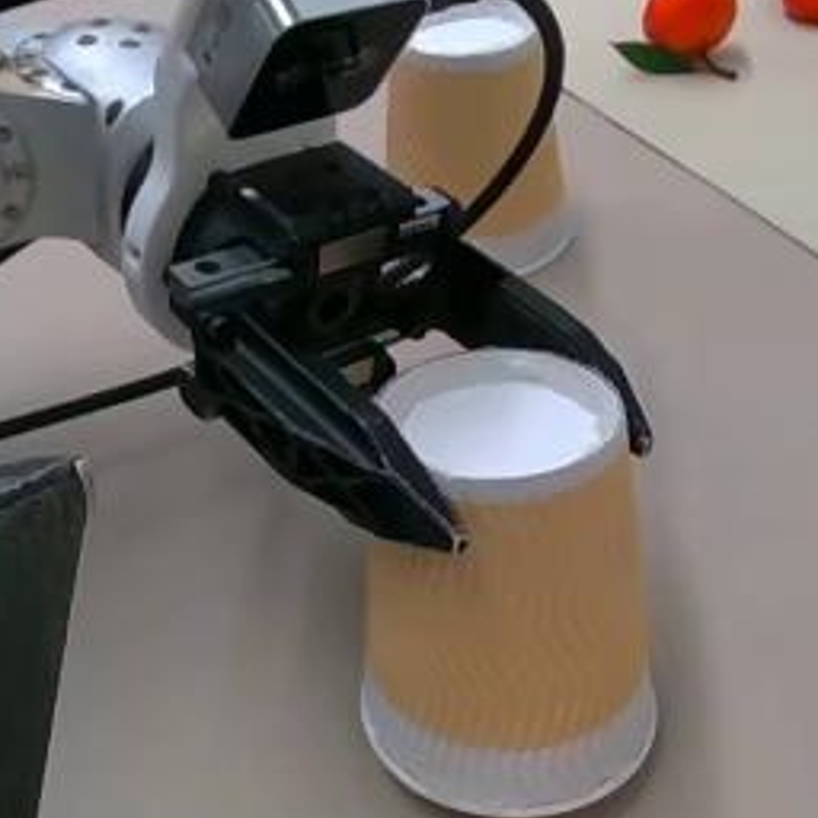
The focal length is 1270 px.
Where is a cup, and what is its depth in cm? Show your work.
Pixel: (509, 698)
Edge pixels: (509, 353), (509, 816)
Span in the image = 816 - 353 = 463 px
Real span: about 10.4 cm
Depth = focal length * real span / span in the image = 1270 * 10.4 / 463 = 28.5 cm
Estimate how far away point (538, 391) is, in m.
0.284
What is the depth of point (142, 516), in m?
0.372
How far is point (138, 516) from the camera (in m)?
0.373
